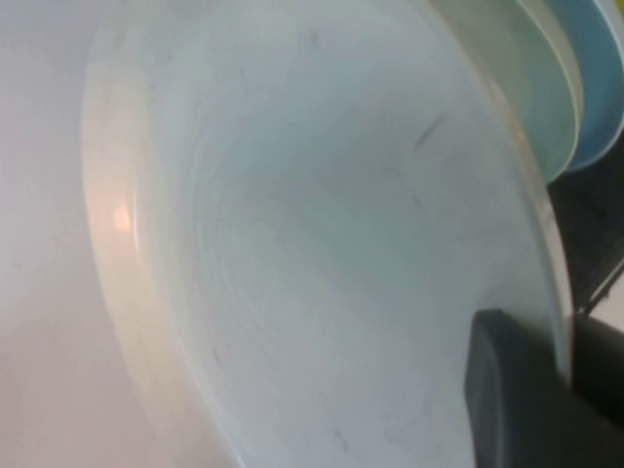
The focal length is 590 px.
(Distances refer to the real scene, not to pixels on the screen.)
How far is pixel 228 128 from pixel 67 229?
0.343m

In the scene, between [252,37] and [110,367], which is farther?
[110,367]

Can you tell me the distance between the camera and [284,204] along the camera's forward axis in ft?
0.580

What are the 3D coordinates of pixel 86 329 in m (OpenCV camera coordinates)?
(-0.167, 0.068, 0.455)

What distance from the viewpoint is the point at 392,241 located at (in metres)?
0.155

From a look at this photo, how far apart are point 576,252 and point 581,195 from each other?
4.2 cm

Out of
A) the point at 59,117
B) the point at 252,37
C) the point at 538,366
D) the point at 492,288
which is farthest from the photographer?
the point at 59,117

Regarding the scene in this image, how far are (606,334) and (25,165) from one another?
0.483 metres

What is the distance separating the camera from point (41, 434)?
0.432 m

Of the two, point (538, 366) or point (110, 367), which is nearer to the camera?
point (538, 366)

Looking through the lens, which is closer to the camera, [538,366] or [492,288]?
[538,366]

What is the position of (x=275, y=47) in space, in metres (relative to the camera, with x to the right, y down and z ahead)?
(-0.008, -0.054, 0.164)

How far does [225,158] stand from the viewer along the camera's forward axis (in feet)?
0.618

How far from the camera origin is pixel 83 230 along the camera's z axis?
480mm

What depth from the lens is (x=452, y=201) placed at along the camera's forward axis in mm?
142

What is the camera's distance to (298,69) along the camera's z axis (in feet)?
0.531

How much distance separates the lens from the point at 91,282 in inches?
18.31

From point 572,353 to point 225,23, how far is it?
125 mm

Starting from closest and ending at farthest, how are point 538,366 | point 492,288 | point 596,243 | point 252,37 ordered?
point 538,366 < point 492,288 < point 252,37 < point 596,243

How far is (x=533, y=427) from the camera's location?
7.3cm

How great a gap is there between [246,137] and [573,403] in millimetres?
126

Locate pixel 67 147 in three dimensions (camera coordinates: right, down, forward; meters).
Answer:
(-0.193, -0.076, 0.484)

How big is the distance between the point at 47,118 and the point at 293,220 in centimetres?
38.1
